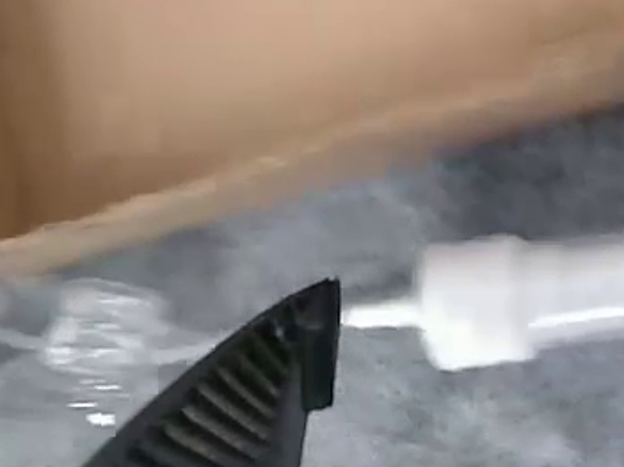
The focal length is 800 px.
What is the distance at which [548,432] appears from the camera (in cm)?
20.0

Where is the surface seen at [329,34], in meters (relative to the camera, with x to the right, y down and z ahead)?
(0.005, -0.060, 0.242)

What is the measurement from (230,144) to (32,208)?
6.9 centimetres

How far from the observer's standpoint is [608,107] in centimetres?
19.8

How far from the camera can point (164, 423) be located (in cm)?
10.0

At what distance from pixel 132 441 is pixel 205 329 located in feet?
0.447

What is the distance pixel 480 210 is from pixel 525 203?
0.012m

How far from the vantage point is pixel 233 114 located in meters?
0.252

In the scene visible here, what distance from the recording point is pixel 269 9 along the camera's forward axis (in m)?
0.249

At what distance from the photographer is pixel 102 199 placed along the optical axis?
0.265 metres

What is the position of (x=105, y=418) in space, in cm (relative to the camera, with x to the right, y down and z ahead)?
(-5.5, 5.0, 23.2)

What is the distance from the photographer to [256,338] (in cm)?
11.9

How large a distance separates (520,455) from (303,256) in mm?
78

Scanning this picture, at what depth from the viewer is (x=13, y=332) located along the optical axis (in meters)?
0.241

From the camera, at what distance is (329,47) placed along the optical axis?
0.242 meters

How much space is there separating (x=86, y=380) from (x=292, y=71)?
0.346ft

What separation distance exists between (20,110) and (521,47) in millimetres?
164

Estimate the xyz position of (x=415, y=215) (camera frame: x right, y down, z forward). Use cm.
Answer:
(2.8, -0.5, 21.7)
